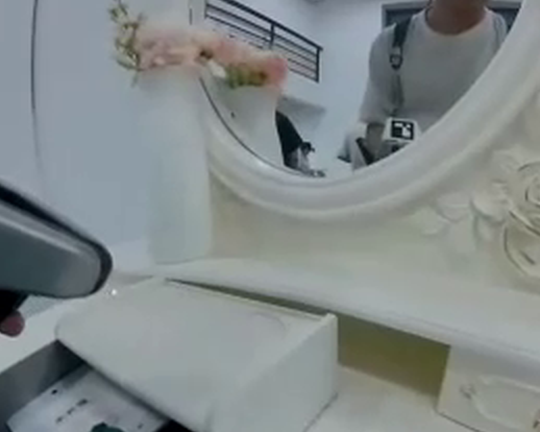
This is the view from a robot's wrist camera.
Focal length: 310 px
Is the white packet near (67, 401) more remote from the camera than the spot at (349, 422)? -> Yes.
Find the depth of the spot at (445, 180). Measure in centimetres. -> 29.2 cm.
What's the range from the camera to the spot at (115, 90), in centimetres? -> 66.6 cm.
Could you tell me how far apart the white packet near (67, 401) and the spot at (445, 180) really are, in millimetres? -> 426 mm.
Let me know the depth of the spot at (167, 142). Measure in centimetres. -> 41.4 cm.
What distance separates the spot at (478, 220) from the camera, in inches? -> 10.9 in.
